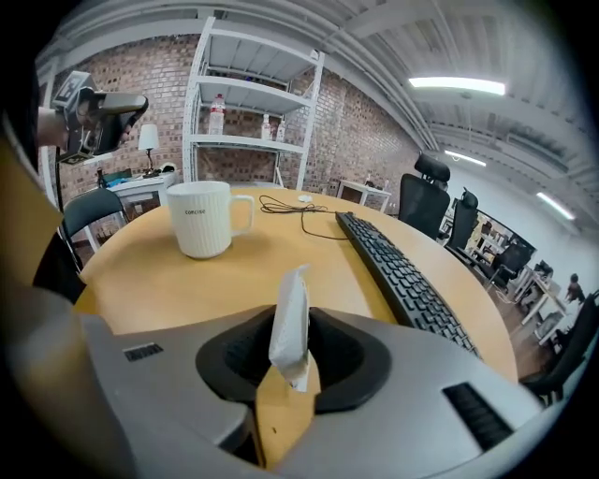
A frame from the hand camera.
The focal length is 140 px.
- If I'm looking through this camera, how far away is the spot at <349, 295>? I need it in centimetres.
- It's 17.2cm away.
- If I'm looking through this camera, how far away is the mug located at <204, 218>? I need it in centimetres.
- It's 16.0cm away.
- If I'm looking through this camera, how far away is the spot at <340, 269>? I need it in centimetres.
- It's 21.5cm away.
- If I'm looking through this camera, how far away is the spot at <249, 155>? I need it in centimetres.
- It's 141.9cm away.
